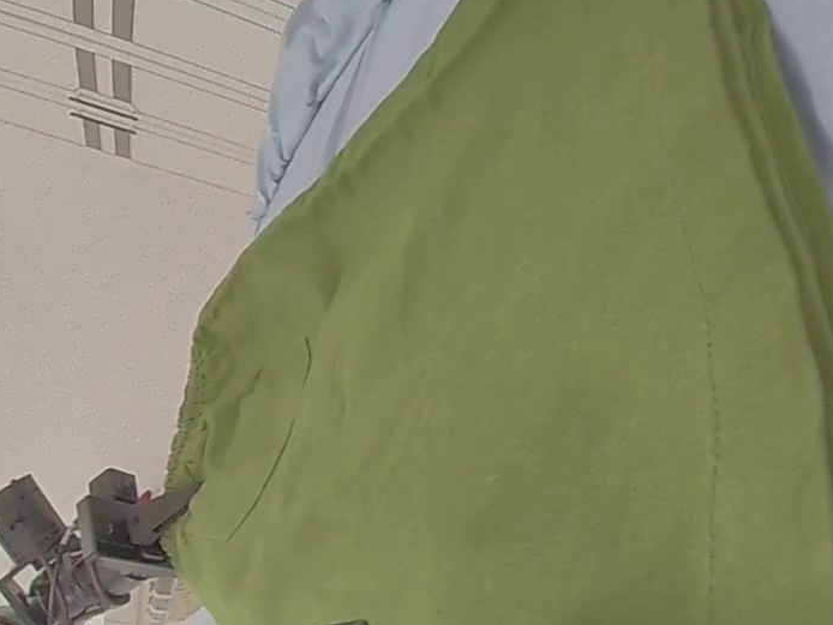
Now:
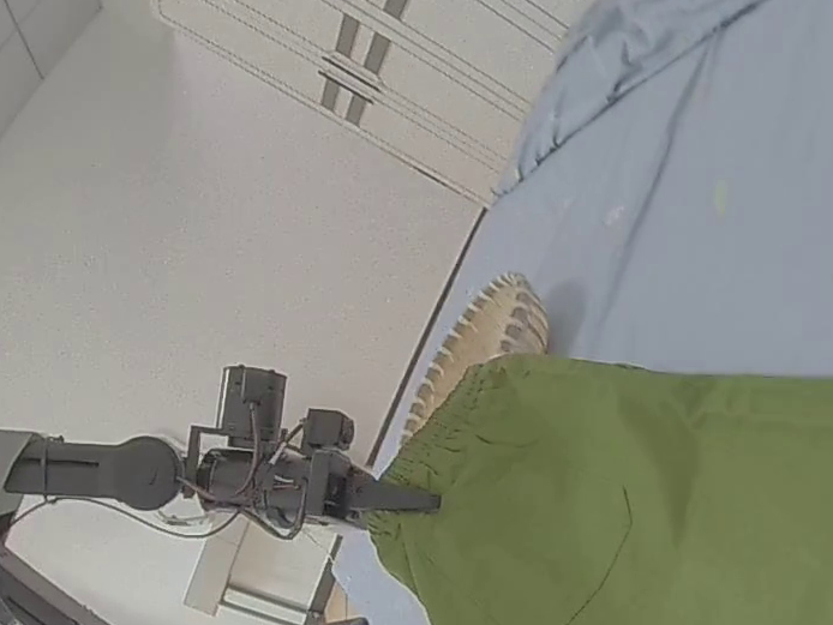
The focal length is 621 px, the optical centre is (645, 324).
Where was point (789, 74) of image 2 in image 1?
[407, 73]
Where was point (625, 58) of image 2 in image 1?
[315, 55]
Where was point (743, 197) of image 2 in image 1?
hidden
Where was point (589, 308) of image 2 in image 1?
hidden
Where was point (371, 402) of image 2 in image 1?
hidden
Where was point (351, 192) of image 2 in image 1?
[154, 224]
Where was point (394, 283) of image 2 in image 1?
hidden
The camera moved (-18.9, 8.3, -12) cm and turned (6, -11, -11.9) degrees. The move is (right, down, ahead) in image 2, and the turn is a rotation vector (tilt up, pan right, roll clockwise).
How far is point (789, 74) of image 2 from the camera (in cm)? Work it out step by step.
Match in image 1: (407, 73)
Lens distortion: too large to triangulate
Depth by eye ≈ 56.2 cm
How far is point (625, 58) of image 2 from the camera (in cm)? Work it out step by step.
Match in image 1: (315, 55)
Lens distortion: too large to triangulate
Depth by eye ≈ 97.5 cm
